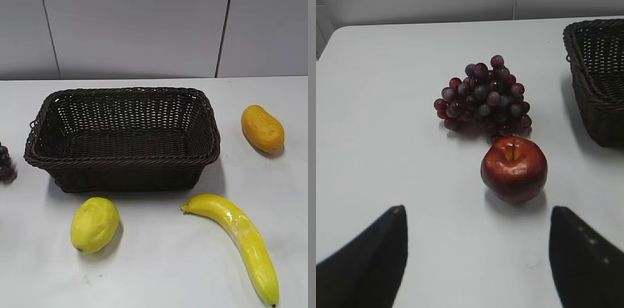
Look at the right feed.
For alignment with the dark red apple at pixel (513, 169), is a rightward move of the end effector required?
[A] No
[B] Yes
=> [B]
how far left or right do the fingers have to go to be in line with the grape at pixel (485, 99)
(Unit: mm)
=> Right by 13 mm.
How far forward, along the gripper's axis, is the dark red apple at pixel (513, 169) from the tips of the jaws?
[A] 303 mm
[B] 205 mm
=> [B]
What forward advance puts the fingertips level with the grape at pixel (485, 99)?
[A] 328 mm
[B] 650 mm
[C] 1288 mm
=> [A]
